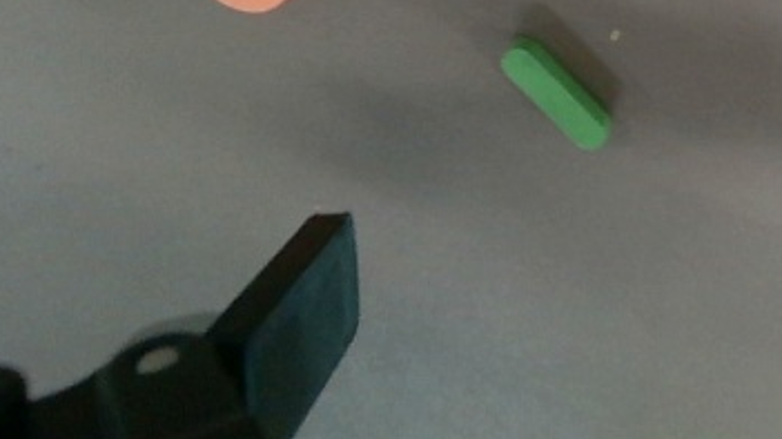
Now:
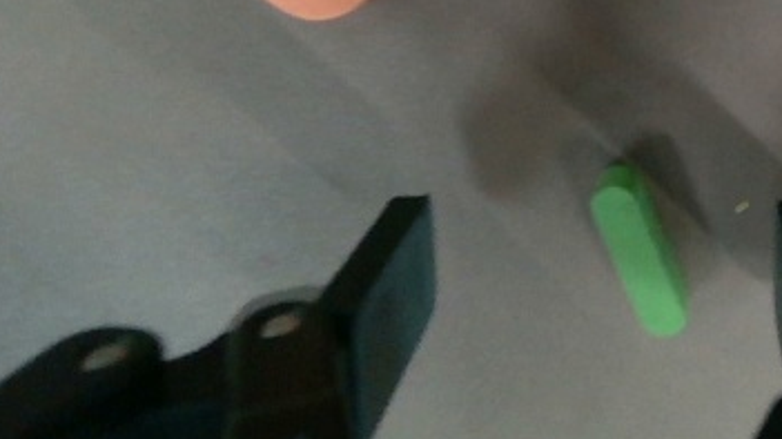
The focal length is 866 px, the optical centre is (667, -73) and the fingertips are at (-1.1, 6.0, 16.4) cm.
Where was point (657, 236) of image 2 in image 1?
[563, 78]
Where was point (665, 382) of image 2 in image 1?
[612, 187]
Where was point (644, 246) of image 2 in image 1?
[551, 85]
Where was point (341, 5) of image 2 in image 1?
out of view
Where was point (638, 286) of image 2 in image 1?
[560, 117]
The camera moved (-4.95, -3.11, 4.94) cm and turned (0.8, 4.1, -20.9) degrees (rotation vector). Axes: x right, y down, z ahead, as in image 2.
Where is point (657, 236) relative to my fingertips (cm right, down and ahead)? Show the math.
In image 1: (563, 78)
Lens distortion: small
With the camera's turn undone = (563, 78) rotated by (-0.8, -4.1, 20.9) degrees = (450, 33)
Parallax in x = 450 - 657 = -207 px
Pixels from centre = 450 - 667 = -217 px
Depth = (focal length · move right - pixels from centre · move ahead) / parallax = (866 · (-4.95) - (-217) · 4.94) / (-207) = (-4286.7 - (-1071.98)) / (-207) = -3214.72 / (-207) = 15.5 cm
Right of the camera = (x - centre x) · depth / focal length = (657 - 667) · 15.5 / 866 = -0.2 cm
Down from the camera = (y - centre y) · depth / focal length = (236 - (-73)) · 15.5 / 866 = 5.5 cm
Offset = (right, down, depth) - fingertips = (-0.2, 5.5, 15.5) - (-1.1, 6.0, 16.4) = (0.9, -0.5, -0.9) cm
Between the fingers? yes
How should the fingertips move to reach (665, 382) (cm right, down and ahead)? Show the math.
In image 1: (612, 187)
Lens distortion: small
With the camera's turn undone = (612, 187) rotated by (-0.8, -4.1, 20.9) degrees = (457, 154)
Parallax in y = 154 - 382 = -228 px
Pixels from centre = 154 - (-73) = 227 px
Depth = (focal length · move down - pixels from centre · move ahead) / parallax = (866 · (-3.11) - 227 · 4.94) / (-228) = (-2693.26 - 1121.38) / (-228) = -3814.64 / (-228) = 16.7 cm
Right of the camera = (x - centre x) · depth / focal length = (665 - 667) · 16.7 / 866 = 0.0 cm
Down from the camera = (y - centre y) · depth / focal length = (382 - (-73)) · 16.7 / 866 = 8.8 cm
Offset = (right, down, depth) - fingertips = (0.0, 8.8, 16.7) - (-1.1, 6.0, 16.4) = (1.1, 2.8, 0.3) cm
Between the fingers? no
